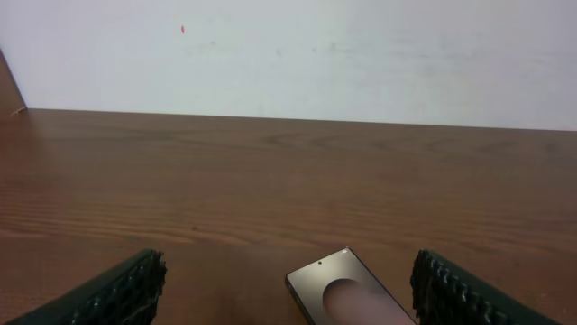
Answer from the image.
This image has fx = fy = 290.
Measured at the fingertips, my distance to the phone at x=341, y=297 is 19.8 cm.
